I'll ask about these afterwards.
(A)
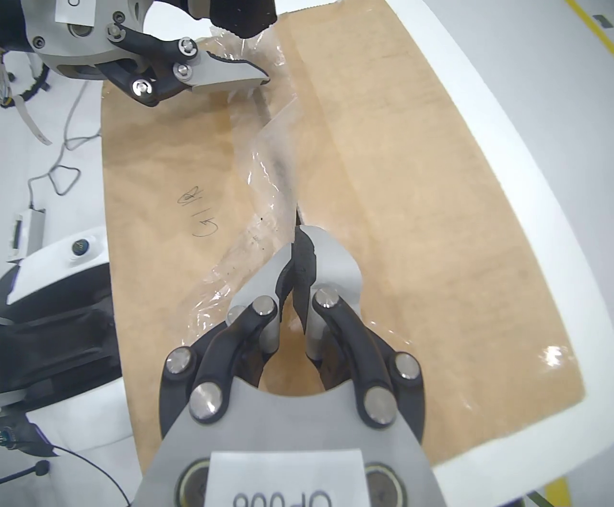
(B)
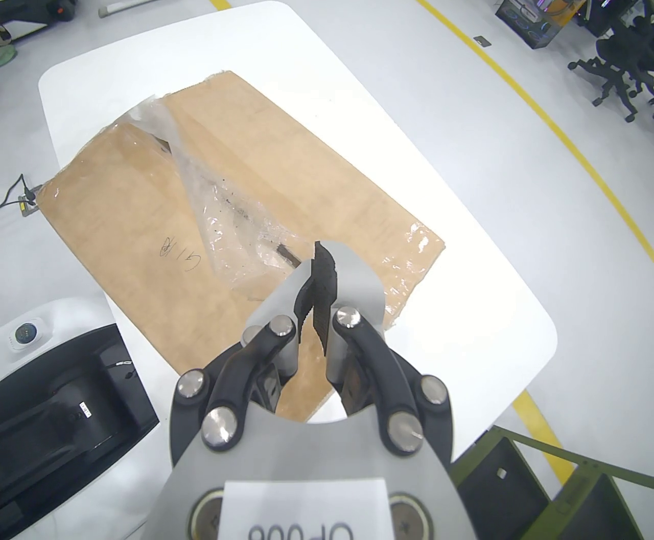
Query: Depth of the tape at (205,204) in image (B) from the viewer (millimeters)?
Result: Approximately 214 mm.
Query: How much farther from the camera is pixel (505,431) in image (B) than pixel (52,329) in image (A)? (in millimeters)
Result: 175 mm.
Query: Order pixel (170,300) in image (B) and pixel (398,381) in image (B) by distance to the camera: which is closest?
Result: Pixel (398,381) in image (B).
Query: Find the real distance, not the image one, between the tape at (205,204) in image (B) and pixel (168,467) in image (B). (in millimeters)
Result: Approximately 636 mm.
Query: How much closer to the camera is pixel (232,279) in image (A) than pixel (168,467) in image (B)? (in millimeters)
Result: 396 mm.
